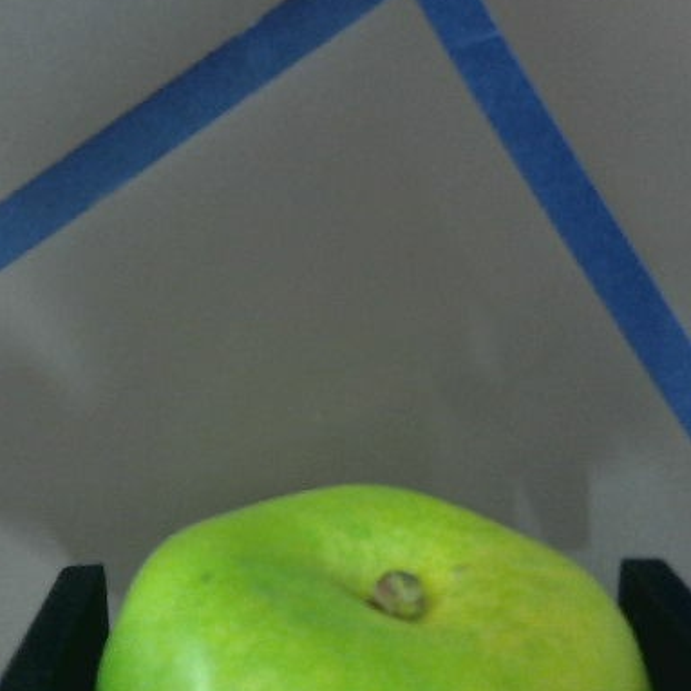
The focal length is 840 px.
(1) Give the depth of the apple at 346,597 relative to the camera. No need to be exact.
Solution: 12 cm
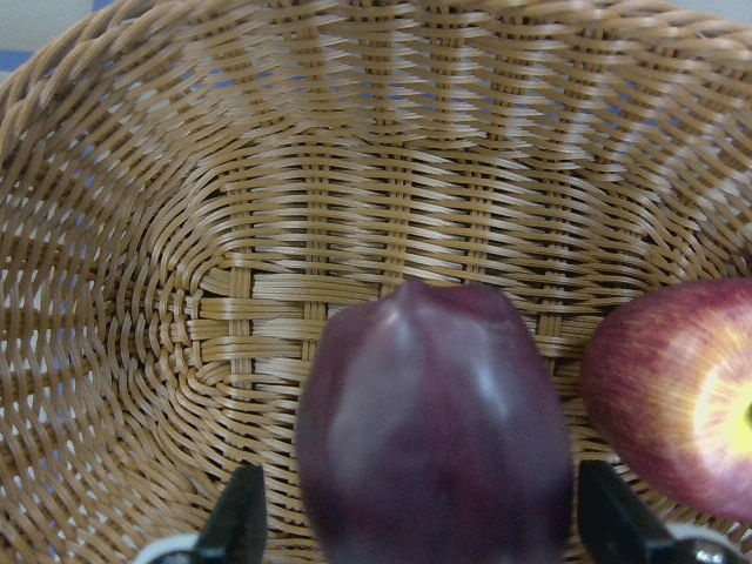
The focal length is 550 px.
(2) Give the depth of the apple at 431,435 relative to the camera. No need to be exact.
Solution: 14 cm
